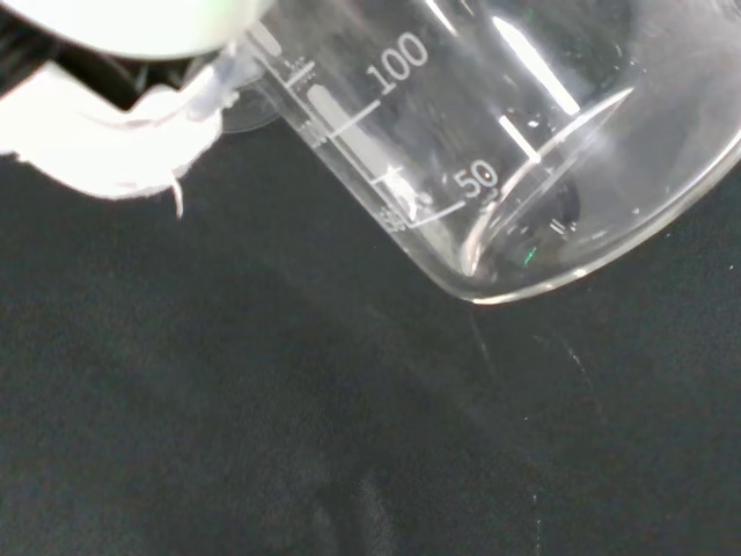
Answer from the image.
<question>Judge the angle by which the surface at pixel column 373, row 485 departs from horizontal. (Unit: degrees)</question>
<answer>about 0°</answer>
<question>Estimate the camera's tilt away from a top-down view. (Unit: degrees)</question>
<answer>about 14°</answer>
